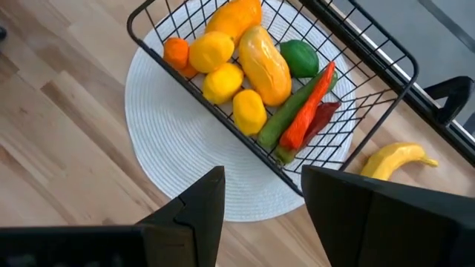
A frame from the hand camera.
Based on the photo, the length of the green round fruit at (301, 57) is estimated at 0.06 meters.
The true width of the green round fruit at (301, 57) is 0.05 meters.
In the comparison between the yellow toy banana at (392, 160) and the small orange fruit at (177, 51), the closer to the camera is the small orange fruit.
